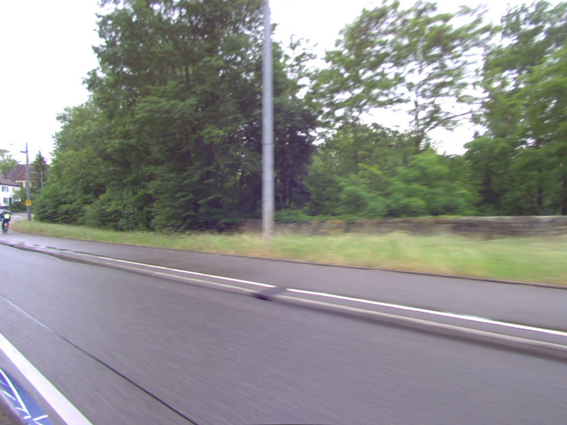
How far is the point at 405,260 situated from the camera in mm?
8062

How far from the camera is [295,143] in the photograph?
67.5 feet

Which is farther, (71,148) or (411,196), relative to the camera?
(71,148)

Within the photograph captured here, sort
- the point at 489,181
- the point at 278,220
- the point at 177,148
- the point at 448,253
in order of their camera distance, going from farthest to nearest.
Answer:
the point at 489,181 → the point at 177,148 → the point at 278,220 → the point at 448,253

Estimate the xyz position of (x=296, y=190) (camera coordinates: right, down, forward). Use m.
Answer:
(0.82, -1.39, 22.78)

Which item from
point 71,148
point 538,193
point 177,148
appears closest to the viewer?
point 177,148

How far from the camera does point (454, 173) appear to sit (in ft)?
54.5

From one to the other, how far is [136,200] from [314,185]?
1293 centimetres

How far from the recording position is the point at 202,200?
17907 mm

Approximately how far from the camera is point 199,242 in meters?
13.8

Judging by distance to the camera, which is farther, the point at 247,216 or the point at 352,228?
the point at 247,216

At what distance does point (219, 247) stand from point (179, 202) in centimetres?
687

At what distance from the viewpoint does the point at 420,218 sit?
1256 centimetres

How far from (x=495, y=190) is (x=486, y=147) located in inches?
177

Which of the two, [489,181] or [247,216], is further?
[489,181]

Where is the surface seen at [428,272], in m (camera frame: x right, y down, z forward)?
(3.10, 1.24, 7.48)

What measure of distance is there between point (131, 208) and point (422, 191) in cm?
1905

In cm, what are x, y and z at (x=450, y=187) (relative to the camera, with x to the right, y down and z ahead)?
(681, -99, 1426)

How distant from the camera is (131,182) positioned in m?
25.4

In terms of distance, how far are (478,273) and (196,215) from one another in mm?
14026

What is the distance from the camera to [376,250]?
1001 centimetres

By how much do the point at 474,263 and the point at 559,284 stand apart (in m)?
1.49

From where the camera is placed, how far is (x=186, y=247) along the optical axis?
13.9m
